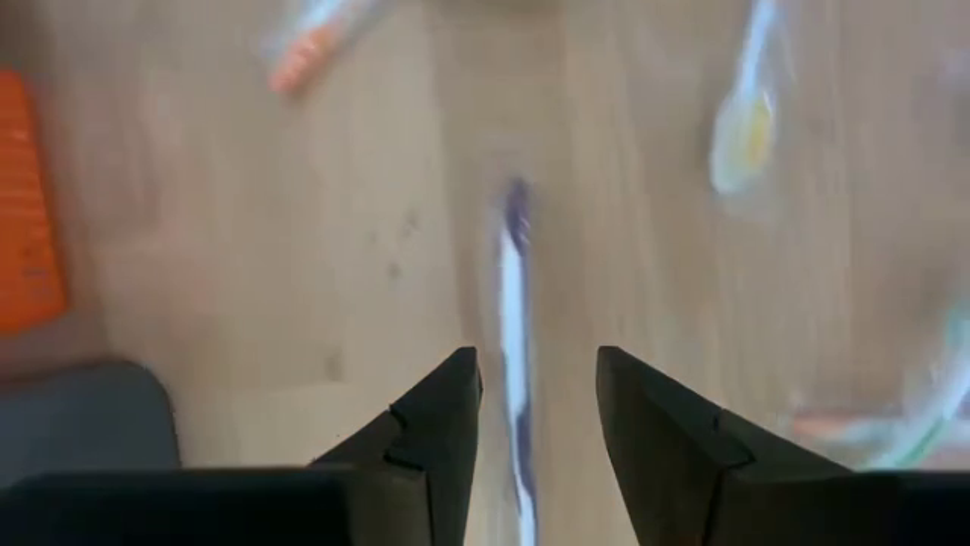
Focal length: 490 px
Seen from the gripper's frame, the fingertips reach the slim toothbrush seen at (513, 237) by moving 2 mm left, 9 mm up and 72 mm forward.
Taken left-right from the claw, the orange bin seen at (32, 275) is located 173 mm left.
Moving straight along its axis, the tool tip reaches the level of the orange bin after 66 mm.
